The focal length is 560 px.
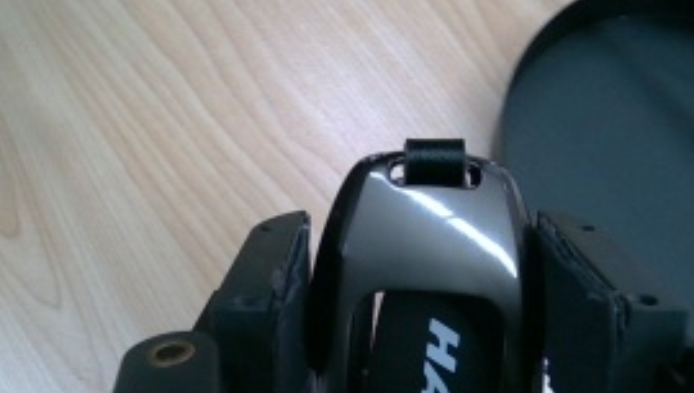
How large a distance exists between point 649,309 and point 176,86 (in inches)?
9.44

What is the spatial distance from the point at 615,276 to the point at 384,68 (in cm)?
19.9

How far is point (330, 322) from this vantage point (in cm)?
8.5

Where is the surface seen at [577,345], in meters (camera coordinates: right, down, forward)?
(0.032, 0.021, 0.076)

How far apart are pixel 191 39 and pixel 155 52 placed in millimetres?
18

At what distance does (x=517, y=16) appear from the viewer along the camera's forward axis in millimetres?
260

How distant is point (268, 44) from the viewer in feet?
0.88

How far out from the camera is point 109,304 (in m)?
0.24

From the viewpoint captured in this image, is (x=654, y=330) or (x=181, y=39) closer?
(x=654, y=330)

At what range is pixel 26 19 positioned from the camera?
0.28 meters

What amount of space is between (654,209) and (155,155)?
216mm

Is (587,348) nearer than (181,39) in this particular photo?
Yes

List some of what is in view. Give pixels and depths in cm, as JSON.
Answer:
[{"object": "glossy black car key fob", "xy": [422, 301], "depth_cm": 8.2}]

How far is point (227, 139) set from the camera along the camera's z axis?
25.4 centimetres

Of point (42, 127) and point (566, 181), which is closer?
point (566, 181)

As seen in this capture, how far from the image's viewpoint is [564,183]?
0.23m

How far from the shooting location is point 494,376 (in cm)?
8.0

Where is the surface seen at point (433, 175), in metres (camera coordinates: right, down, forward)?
(0.014, -0.003, 0.091)
